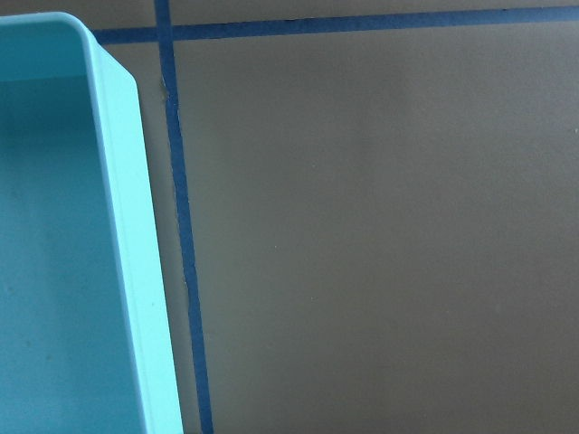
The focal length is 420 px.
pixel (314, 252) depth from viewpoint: 32.9 cm
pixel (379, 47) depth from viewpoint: 30.6 cm
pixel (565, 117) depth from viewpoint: 32.3 cm
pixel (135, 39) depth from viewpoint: 29.6 cm
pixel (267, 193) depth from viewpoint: 31.9 cm
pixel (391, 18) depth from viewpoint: 30.3 cm
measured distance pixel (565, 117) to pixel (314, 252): 22.1 cm
